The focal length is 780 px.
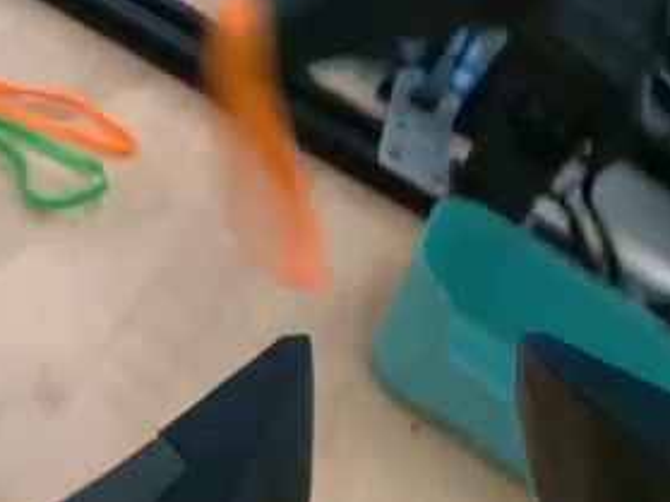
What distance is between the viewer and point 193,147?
1.382ft

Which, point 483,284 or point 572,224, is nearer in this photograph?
point 483,284

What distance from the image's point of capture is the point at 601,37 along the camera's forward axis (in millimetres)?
428

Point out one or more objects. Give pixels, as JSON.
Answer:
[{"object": "orange rubber band", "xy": [262, 142]}]

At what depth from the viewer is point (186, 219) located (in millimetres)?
366

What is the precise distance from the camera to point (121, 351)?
0.926ft

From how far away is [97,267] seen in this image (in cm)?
31.0

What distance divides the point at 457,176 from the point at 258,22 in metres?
0.382

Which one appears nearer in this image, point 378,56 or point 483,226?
point 378,56

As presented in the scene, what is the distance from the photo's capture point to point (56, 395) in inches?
10.01

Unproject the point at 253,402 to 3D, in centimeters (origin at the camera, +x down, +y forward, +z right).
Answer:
(1.6, 8.2, -0.9)

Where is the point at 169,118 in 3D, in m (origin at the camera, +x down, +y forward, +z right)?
(-0.074, 0.433, -0.092)

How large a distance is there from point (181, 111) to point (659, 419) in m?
0.400

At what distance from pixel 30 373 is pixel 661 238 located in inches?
24.84

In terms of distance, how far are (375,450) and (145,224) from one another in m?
0.141

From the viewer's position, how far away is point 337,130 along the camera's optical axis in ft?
1.610

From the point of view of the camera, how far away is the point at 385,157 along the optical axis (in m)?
0.490
